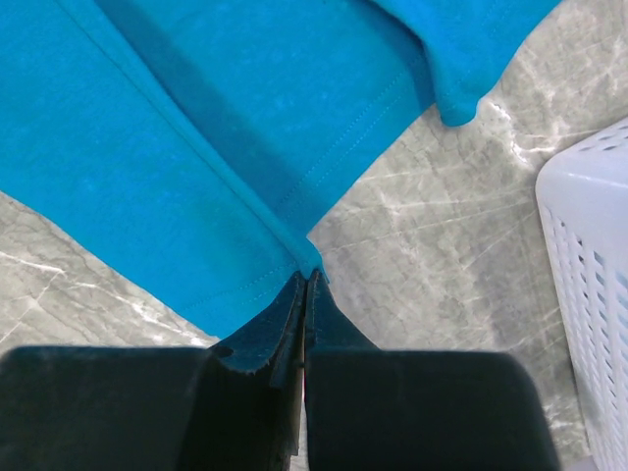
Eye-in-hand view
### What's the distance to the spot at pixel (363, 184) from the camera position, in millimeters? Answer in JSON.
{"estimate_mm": 184}

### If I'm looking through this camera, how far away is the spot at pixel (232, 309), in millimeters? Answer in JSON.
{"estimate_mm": 191}

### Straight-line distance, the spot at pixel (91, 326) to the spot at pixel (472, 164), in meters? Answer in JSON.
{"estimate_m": 0.202}

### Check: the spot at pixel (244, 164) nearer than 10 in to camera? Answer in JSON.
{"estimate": true}

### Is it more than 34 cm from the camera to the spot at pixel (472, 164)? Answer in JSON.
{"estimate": false}

